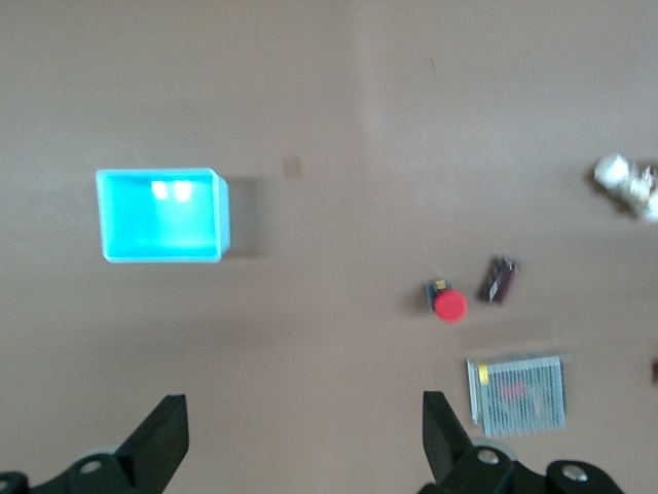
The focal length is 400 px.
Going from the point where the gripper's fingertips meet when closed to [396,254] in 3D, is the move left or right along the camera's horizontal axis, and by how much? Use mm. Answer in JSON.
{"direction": "right", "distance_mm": 99}

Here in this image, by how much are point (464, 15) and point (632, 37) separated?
22.0 centimetres

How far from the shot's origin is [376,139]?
20.99 inches

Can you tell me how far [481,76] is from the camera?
0.522 meters

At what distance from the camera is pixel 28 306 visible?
56.6cm

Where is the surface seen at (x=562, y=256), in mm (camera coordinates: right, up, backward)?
(320, -7, -548)

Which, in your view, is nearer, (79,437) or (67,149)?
(67,149)

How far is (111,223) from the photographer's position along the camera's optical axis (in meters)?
0.494

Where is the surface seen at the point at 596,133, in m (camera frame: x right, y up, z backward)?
(0.354, 0.158, -0.528)

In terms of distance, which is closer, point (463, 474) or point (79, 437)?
point (463, 474)

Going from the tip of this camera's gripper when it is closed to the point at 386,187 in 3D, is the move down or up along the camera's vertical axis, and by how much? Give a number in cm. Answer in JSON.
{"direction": "up", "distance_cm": 14.8}

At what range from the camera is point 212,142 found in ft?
1.759

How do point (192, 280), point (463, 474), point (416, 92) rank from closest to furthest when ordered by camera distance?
point (463, 474)
point (416, 92)
point (192, 280)

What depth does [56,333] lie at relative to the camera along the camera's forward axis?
0.570 m

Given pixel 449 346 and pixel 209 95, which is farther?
pixel 449 346

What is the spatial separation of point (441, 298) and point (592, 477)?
0.396 meters

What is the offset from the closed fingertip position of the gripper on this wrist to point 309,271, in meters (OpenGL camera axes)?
(-0.021, 0.035, -0.391)

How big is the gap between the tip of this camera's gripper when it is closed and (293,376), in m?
0.428

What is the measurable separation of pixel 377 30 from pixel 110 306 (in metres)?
0.527

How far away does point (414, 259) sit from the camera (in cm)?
55.2

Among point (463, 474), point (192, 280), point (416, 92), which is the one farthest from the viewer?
point (192, 280)

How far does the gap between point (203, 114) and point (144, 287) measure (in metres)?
0.253

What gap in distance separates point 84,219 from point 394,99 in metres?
0.455

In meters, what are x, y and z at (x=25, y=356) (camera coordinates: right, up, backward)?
(-0.447, -0.153, -0.575)

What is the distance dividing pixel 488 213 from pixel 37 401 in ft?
2.312

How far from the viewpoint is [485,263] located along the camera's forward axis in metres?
0.551

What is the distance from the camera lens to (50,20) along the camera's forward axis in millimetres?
520
